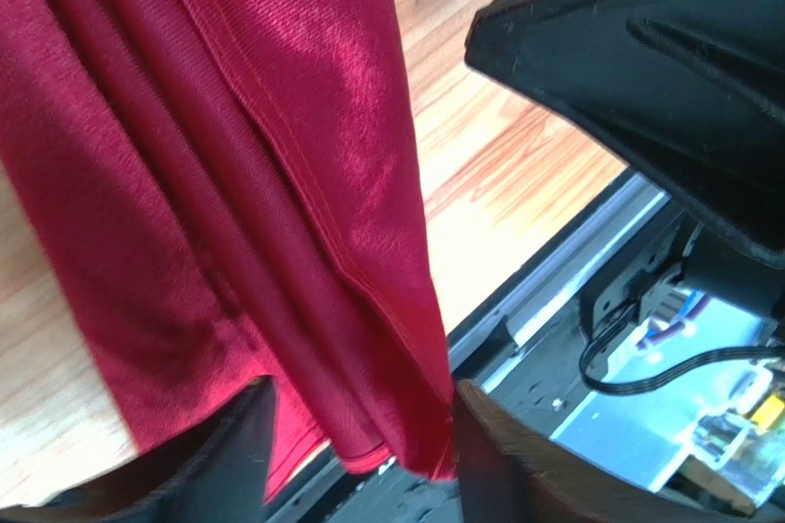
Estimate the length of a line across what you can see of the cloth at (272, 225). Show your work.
Actual span ≈ 9.5 cm
Edge pixels: (49, 259), (422, 203)
Apparent span = √((422 − 49)² + (259 − 203)²) = 377 px
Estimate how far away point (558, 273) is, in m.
0.271
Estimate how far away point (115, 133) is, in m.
0.114
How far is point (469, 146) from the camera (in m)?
0.186
